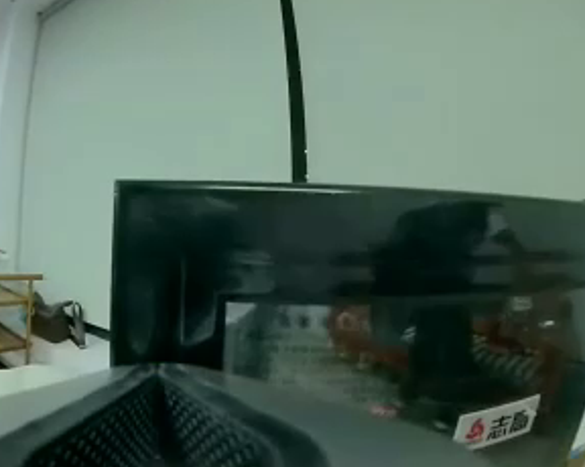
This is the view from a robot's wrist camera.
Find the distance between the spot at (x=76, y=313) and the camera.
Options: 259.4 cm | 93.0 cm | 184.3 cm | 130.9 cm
130.9 cm
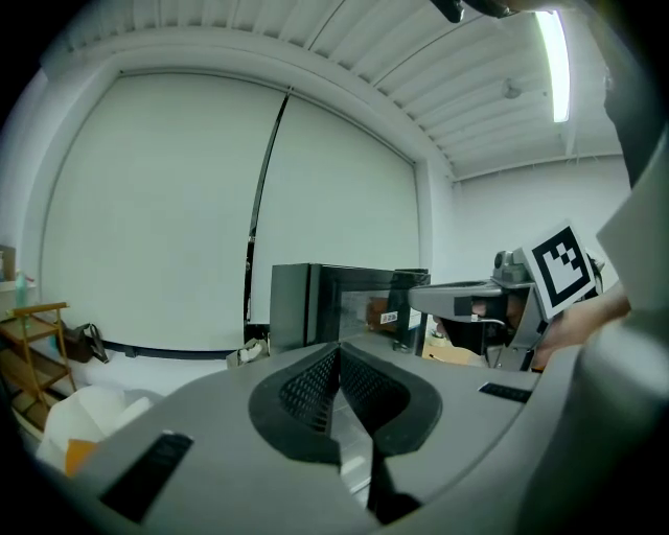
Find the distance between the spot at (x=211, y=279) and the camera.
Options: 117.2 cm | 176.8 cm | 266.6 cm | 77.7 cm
77.7 cm
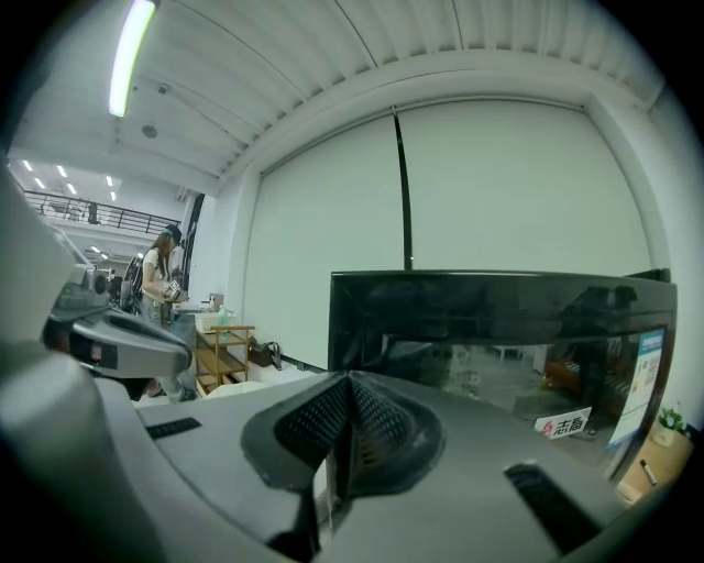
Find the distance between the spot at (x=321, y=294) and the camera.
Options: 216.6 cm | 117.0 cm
117.0 cm
